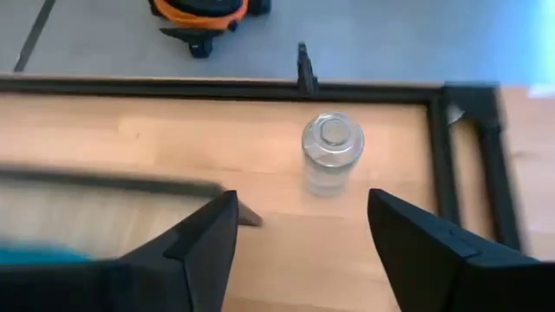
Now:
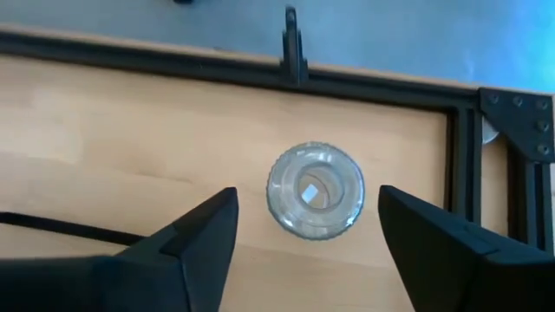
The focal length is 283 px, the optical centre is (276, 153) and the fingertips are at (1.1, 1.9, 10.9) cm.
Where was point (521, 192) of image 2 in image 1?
[487, 154]
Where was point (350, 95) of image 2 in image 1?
[351, 99]
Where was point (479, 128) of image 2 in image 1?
[448, 112]
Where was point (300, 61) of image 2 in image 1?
[312, 79]
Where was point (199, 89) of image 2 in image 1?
[238, 106]
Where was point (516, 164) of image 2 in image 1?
[481, 134]
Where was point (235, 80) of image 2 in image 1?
[264, 96]
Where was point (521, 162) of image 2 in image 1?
[484, 132]
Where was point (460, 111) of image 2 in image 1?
[433, 101]
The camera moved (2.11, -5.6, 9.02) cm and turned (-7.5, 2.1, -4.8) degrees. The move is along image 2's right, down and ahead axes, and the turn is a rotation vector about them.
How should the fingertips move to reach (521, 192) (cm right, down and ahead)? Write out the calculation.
Same point in image 1: (487, 154)
Lens distortion: small
With the camera's turn undone = (487, 154) rotated by (7.5, -2.1, 4.8) degrees = (473, 134)
Parallax in y = 134 - 192 = -58 px
Pixels from centre = 134 - 153 = -19 px
Depth = (focal length * move down - pixels from centre * move ahead) / parallax = (283 * (-5.6) - (-19) * 9.02) / (-58) = (-1584.8 - (-171.38)) / (-58) = -1413.42 / (-58) = 24.4 cm
Right of the camera ≈ 21.4 cm
Down from the camera ≈ 3.4 cm
Offset = (right, down, depth) - fingertips = (21.4, 3.4, 24.4) - (1.1, 1.9, 10.9) = (20.3, 1.5, 13.5) cm
Would the fingertips close on that exact spot? no
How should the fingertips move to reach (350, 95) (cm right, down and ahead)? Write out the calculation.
Same point in image 1: (351, 99)
Lens distortion: small
With the camera's turn undone = (351, 99) rotated by (7.5, -2.1, 4.8) degrees = (348, 66)
Parallax in y = 66 - 95 = -29 px
Pixels from centre = 66 - 153 = -87 px
Depth = (focal length * move down - pixels from centre * move ahead) / parallax = (283 * (-5.6) - (-87) * 9.02) / (-29) = (-1584.8 - (-784.74)) / (-29) = -800.06 / (-29) = 27.6 cm
Right of the camera = (x - centre x) * depth / focal length = (350 - 276) * 27.6 / 283 = 7.2 cm
Down from the camera = (y - centre y) * depth / focal length = (95 - 153) * 27.6 / 283 = -5.7 cm
Offset = (right, down, depth) - fingertips = (7.2, -5.7, 27.6) - (1.1, 1.9, 10.9) = (6.1, -7.6, 16.7) cm
Would the fingertips close on that exact spot? no
